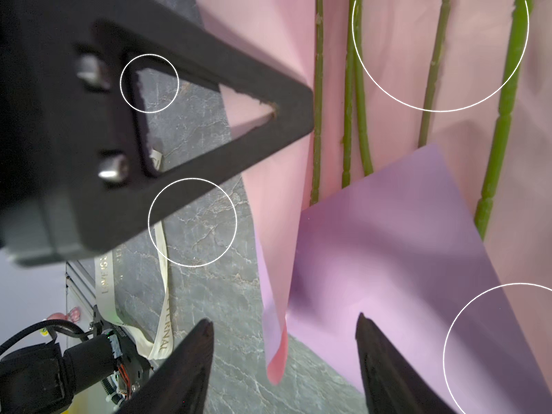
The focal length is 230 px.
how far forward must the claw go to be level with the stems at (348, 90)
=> Estimated 0.098 m.
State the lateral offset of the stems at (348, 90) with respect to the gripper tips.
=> Probably 0.042 m right.
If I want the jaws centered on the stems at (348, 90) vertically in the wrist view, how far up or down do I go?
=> Target offset 0.079 m up.
